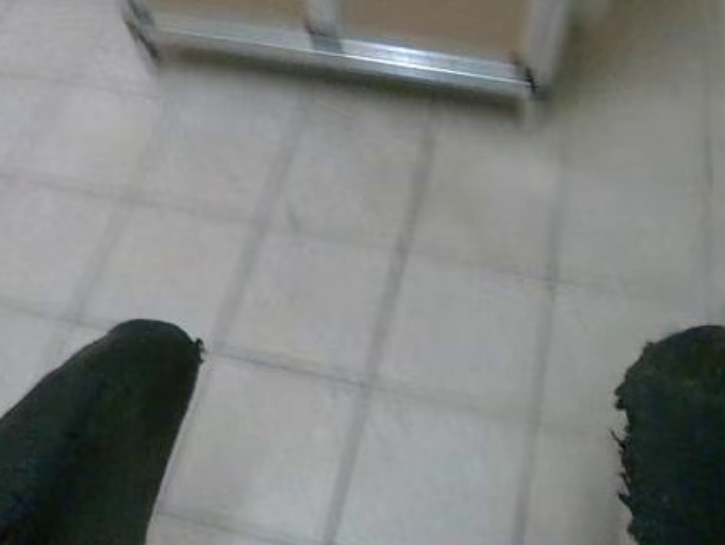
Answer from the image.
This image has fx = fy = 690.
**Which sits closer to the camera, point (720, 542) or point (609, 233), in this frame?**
point (720, 542)

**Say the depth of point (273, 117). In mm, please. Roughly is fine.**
1005 millimetres

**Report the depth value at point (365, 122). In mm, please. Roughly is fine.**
985 millimetres

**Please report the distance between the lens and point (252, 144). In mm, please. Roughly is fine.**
985 millimetres

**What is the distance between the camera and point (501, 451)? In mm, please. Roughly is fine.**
755 millimetres

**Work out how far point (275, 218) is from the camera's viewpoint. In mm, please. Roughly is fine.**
923 millimetres

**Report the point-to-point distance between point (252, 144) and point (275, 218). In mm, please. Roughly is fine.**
134 millimetres

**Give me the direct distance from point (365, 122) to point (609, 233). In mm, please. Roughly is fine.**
371 millimetres

